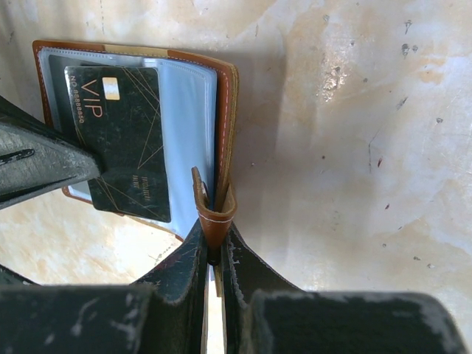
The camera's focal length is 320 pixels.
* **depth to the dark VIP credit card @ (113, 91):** 16 centimeters.
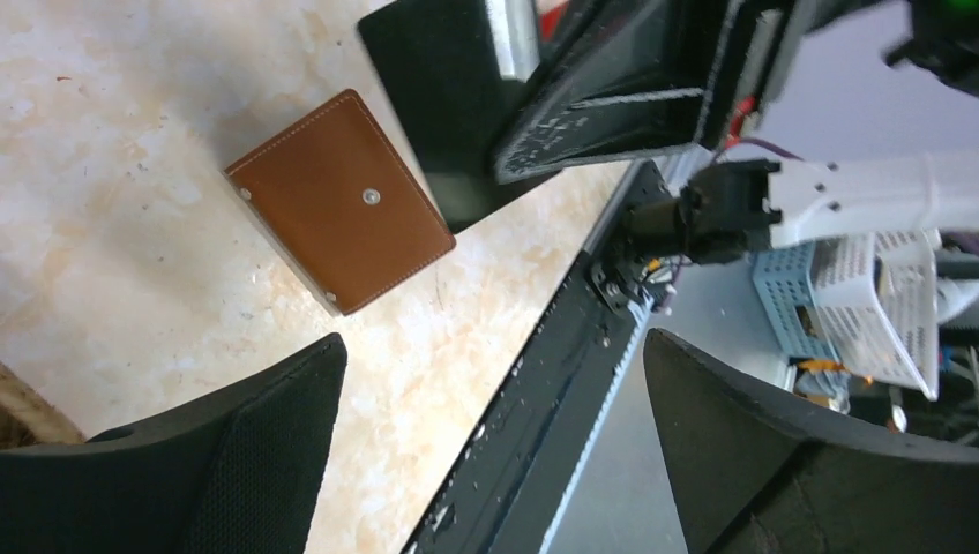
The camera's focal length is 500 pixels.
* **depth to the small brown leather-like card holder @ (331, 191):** 27 centimeters.
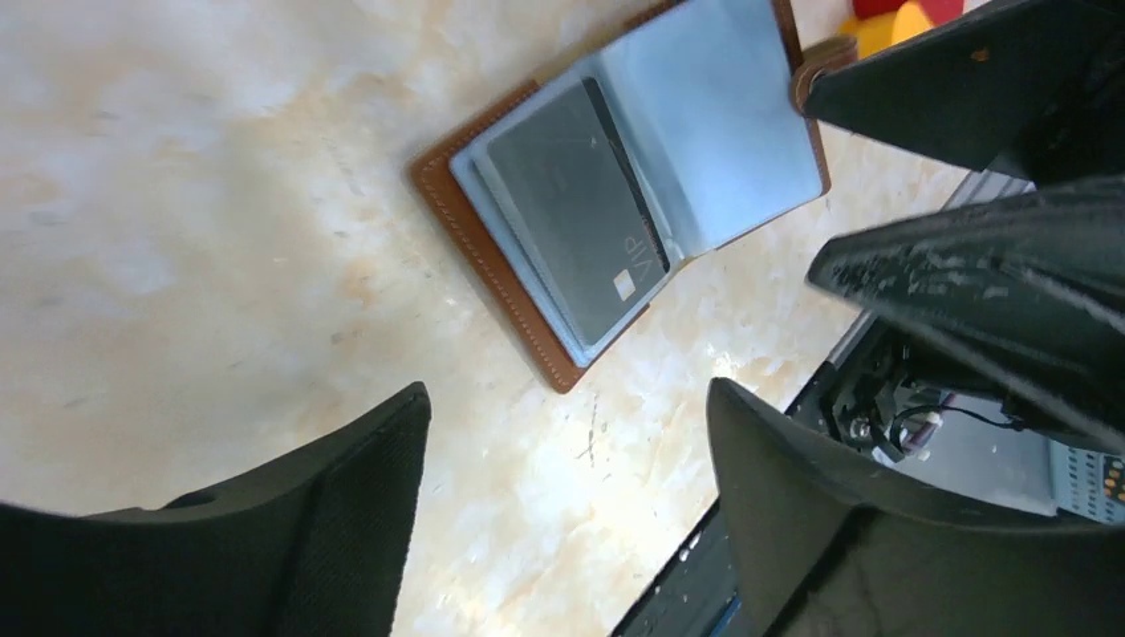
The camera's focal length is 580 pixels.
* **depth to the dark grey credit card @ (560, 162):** 20 centimeters.
